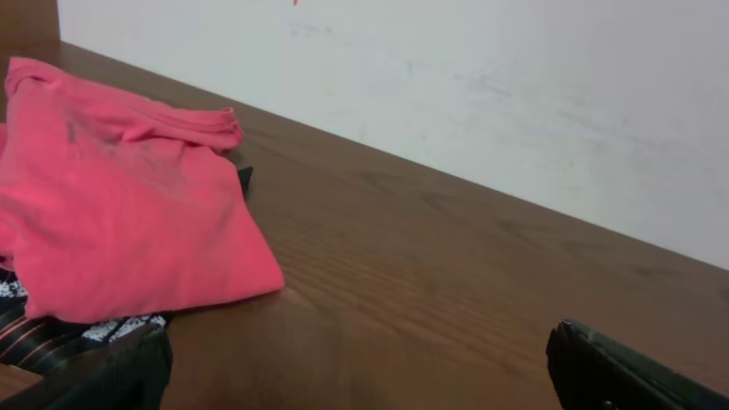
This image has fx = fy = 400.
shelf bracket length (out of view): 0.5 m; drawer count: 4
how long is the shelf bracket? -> the shelf bracket is 0.5 m long.
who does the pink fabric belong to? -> i can't tell who owns it from the photo.
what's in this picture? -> a bright pink cloth lies on top of a black and white patterned one on a brown wooden surface, with a white wall behind and two dark gripper fingers at the bottom edge.
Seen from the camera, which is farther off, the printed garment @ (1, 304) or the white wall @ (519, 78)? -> the white wall
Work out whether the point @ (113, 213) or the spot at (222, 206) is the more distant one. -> the spot at (222, 206)
